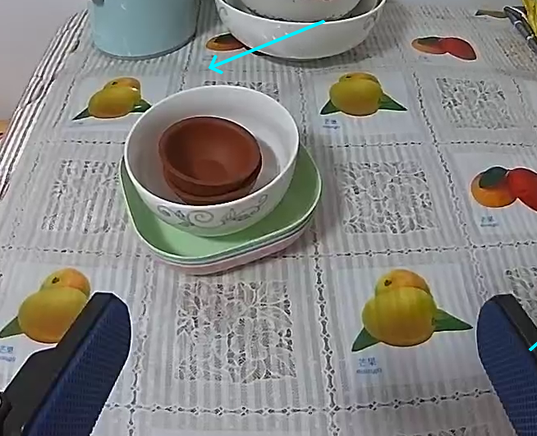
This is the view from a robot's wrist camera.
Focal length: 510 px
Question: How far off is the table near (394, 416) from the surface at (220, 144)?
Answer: around 223 mm

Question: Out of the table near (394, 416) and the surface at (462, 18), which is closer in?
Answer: the table near (394, 416)

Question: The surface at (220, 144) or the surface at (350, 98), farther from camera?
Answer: the surface at (350, 98)

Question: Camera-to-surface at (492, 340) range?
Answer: around 106 mm

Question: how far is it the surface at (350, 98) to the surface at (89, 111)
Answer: around 260 mm

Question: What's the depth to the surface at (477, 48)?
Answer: around 566 mm

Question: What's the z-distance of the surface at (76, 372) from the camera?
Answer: around 92 mm

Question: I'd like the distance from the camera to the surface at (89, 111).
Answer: around 475 mm

